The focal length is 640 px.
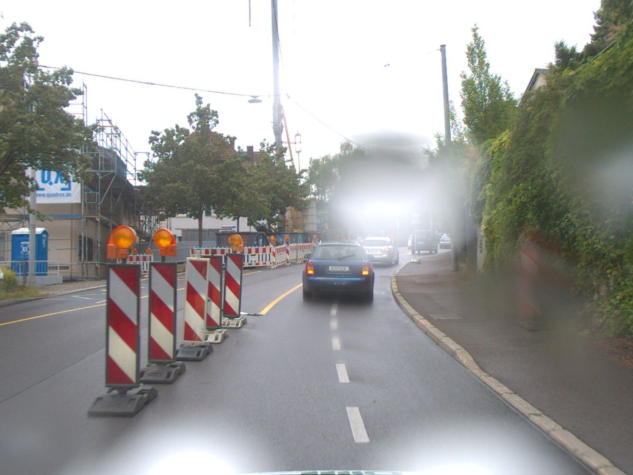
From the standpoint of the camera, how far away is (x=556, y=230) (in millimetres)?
10048

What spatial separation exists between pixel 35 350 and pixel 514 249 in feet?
24.7

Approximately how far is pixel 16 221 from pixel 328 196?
48.6 metres

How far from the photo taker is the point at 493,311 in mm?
12234

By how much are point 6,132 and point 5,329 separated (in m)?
6.55

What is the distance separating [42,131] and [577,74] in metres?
12.1

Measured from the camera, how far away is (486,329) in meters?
10.3

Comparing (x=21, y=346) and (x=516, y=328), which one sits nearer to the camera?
(x=21, y=346)

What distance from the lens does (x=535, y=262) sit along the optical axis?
33.6 feet

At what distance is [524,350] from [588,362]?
2.98ft

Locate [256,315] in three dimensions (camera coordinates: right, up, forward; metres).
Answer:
(-1.19, -1.48, 12.75)

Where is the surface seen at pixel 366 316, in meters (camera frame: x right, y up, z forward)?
(1.00, -1.49, 12.64)

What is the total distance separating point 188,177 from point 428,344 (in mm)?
25003

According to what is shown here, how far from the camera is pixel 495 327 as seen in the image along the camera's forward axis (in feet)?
34.0

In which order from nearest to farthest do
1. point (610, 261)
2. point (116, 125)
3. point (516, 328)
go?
point (610, 261), point (516, 328), point (116, 125)

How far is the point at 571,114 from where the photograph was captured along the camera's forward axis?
866cm

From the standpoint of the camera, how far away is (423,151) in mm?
23411

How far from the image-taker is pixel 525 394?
6.32m

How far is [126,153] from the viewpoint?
3246 centimetres

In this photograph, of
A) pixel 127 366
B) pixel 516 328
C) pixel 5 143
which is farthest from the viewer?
pixel 5 143

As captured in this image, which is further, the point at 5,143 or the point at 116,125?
the point at 116,125

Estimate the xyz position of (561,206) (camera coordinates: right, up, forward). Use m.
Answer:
(3.78, 0.46, 9.83)

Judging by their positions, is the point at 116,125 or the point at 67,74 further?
the point at 116,125
